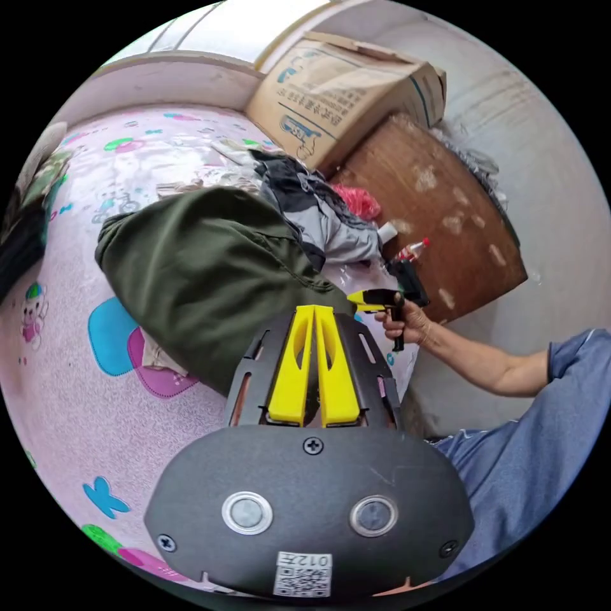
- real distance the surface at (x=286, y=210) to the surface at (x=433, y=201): 70.3 cm.
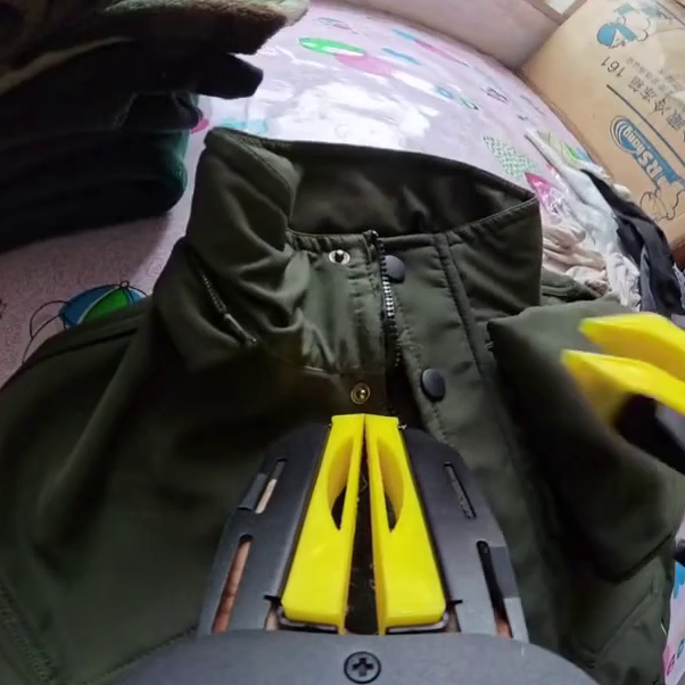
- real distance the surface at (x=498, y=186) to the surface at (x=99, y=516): 33.1 cm.
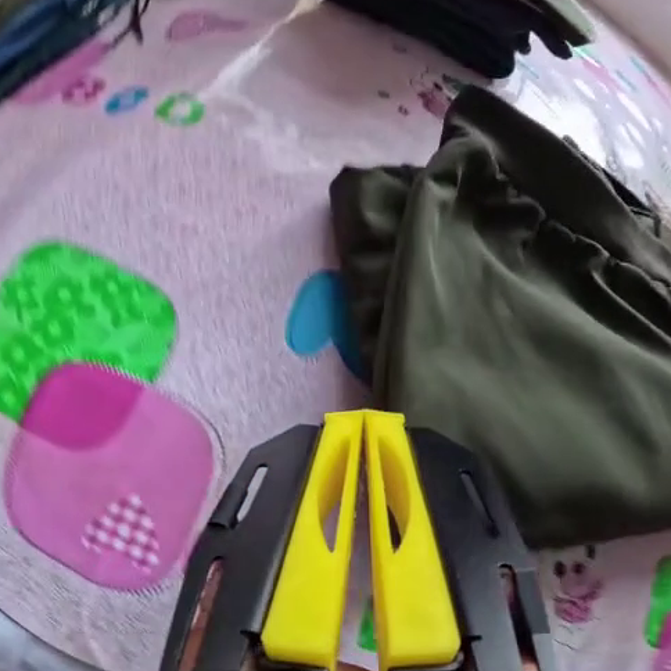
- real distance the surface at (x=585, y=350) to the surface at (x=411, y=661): 29.3 cm.
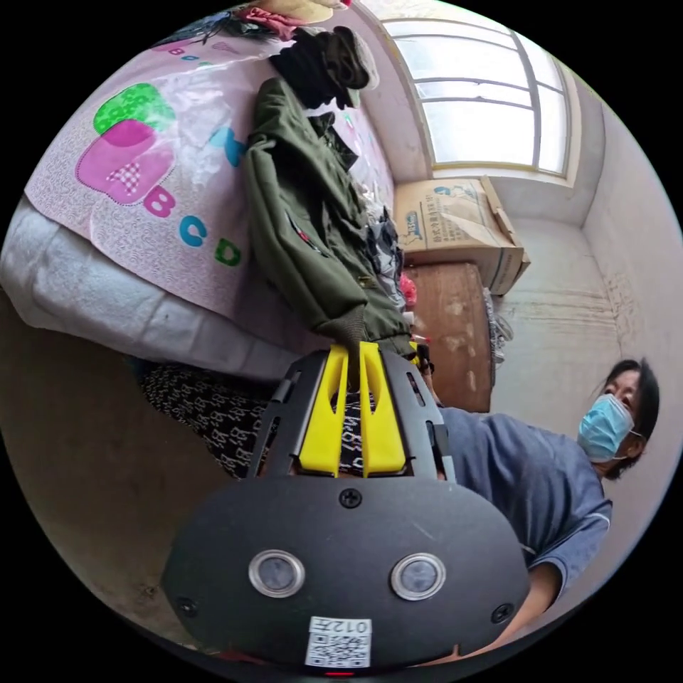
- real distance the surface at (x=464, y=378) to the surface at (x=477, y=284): 70.0 cm.
